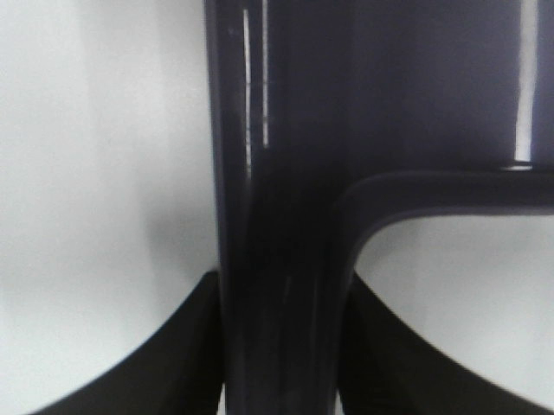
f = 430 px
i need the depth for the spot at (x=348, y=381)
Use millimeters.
100mm or so.
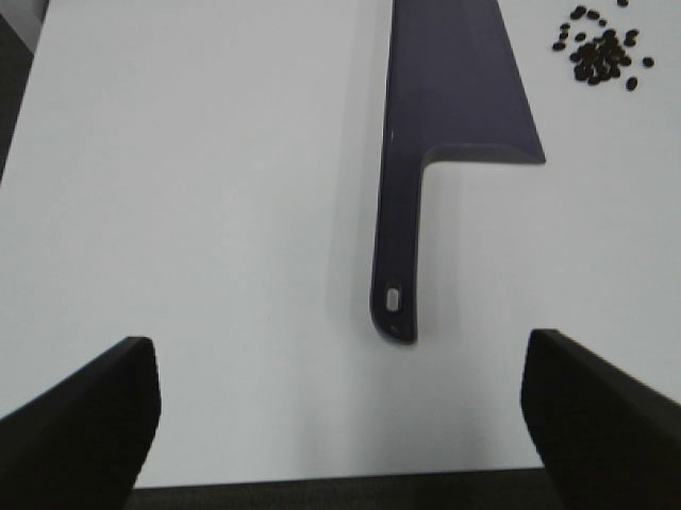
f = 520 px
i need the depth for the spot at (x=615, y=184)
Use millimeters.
359mm or so.
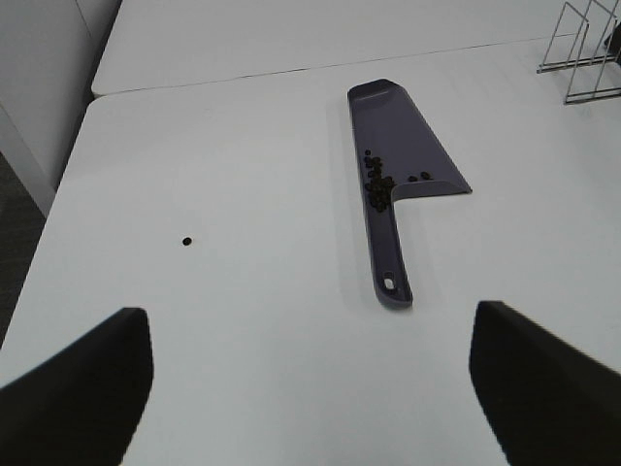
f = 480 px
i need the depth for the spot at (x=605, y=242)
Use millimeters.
435mm or so.
